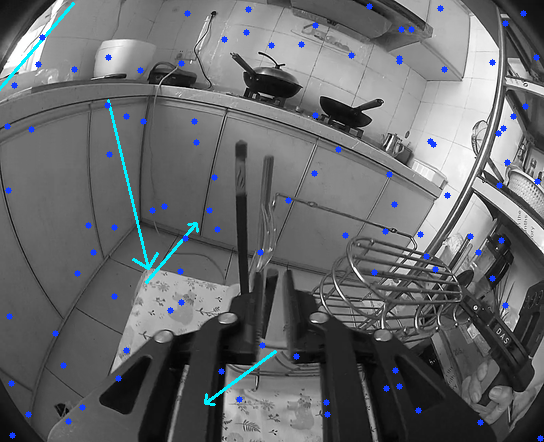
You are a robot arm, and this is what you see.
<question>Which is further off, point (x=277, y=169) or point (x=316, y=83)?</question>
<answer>point (x=316, y=83)</answer>
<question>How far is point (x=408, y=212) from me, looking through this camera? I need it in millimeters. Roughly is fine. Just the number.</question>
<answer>954</answer>
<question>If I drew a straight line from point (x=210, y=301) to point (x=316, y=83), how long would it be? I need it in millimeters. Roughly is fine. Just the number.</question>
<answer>1350</answer>
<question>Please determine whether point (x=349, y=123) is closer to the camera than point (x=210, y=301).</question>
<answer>no</answer>
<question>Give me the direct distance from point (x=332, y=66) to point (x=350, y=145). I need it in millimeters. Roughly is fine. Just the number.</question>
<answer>732</answer>
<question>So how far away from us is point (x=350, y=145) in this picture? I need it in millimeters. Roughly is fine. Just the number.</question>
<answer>788</answer>
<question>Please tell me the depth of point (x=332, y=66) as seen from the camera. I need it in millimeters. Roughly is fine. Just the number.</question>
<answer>1029</answer>
